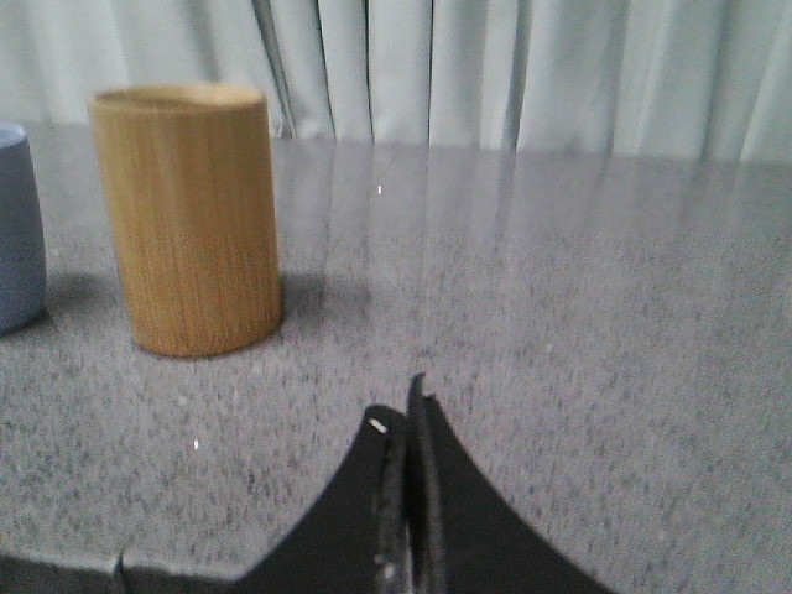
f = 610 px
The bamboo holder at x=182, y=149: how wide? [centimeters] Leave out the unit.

7.5

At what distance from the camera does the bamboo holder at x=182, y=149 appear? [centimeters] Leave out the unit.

26.6

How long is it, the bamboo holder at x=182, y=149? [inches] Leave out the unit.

5.6

